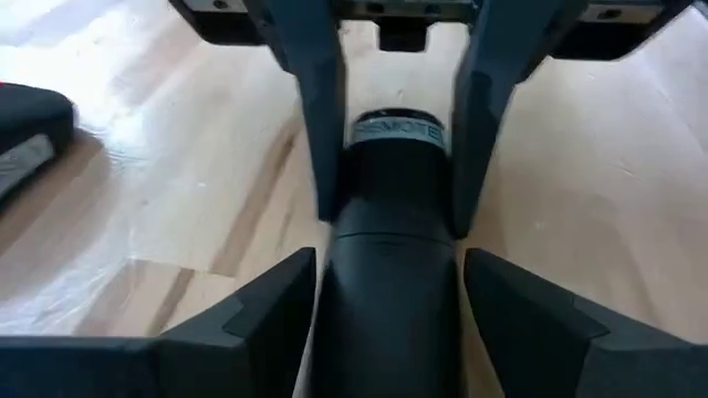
the black remote at (389, 254) vertical alignment error from the gripper axis, hand camera	Up by 0.8 centimetres.
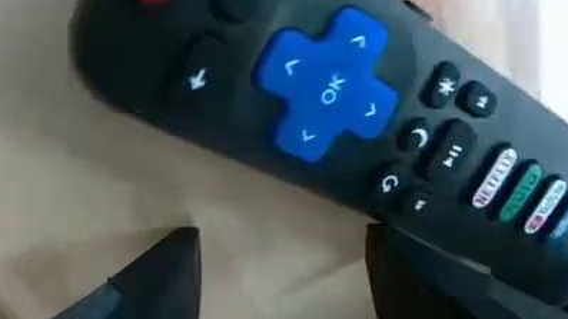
the remote at (329, 93) vertical alignment error from the gripper axis, hand camera	Up by 3.7 centimetres.
